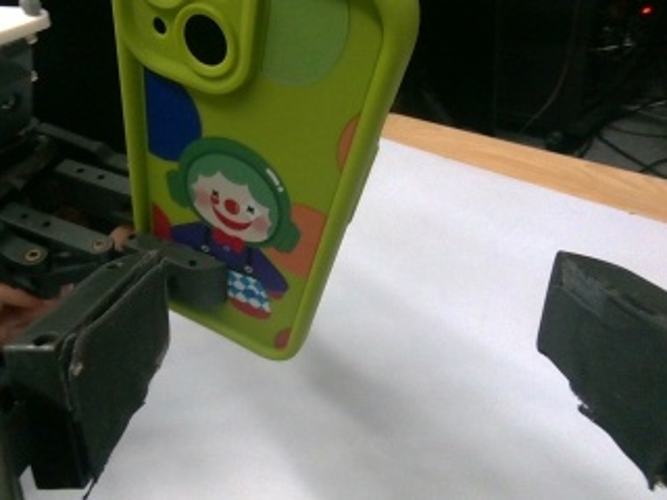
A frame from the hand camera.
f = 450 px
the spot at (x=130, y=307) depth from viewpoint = 72 millimeters
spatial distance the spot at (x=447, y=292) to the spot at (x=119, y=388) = 325 millimeters
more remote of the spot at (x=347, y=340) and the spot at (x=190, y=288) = the spot at (x=347, y=340)
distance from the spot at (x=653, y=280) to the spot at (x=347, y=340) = 228 millimeters
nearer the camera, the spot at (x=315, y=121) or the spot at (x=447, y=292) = the spot at (x=315, y=121)
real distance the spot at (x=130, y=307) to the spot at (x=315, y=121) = 65 millimeters
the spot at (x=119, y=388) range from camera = 70 millimeters
